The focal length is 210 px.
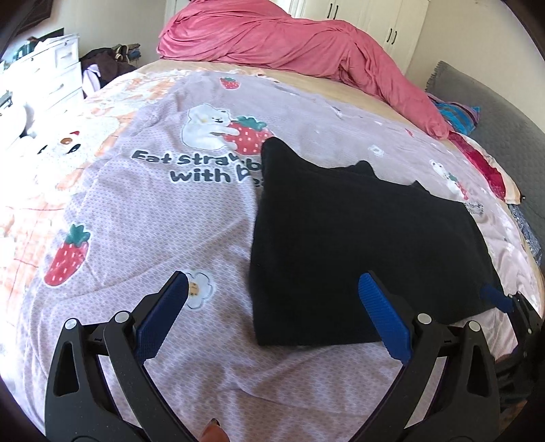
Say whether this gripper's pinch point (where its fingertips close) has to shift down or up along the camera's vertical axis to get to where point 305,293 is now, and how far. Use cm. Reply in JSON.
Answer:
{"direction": "down", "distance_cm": 2.4}

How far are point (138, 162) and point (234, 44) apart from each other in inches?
35.28

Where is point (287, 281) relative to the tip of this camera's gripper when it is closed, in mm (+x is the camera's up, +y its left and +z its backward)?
(-14, -12, -23)

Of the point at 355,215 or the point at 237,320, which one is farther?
the point at 355,215

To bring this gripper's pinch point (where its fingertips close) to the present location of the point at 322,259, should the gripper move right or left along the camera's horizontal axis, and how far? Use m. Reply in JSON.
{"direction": "right", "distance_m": 0.043}

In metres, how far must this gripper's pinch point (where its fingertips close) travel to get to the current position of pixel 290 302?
0.04

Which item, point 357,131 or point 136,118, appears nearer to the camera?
point 136,118

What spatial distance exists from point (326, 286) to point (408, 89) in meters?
1.18

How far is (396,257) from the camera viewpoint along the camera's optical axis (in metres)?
0.20

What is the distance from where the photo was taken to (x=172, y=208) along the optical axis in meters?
0.20

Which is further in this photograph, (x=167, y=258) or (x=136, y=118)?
(x=136, y=118)

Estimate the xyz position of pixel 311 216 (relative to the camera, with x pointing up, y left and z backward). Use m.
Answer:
(0.000, -0.040, -0.207)

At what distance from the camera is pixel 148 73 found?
1.839 ft

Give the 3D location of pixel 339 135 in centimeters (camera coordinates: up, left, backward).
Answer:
(16.1, -13.2, -37.8)

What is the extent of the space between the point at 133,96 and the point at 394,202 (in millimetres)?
626

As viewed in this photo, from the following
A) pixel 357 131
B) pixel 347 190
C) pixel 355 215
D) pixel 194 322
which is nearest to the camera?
pixel 194 322

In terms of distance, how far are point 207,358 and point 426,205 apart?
36.7 centimetres

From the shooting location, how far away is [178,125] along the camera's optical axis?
0.28m

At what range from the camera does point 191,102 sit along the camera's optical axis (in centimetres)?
34.9

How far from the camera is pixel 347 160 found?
32.5 cm

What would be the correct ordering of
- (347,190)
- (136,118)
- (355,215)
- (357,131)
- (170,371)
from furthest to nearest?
1. (357,131)
2. (136,118)
3. (347,190)
4. (355,215)
5. (170,371)

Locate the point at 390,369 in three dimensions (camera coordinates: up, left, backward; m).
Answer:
(-0.134, -0.104, -0.124)

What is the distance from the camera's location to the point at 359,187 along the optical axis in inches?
10.49

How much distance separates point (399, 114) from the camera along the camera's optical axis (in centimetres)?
81.4

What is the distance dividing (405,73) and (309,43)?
2.26m

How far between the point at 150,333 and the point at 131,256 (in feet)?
0.40

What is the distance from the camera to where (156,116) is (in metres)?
0.29
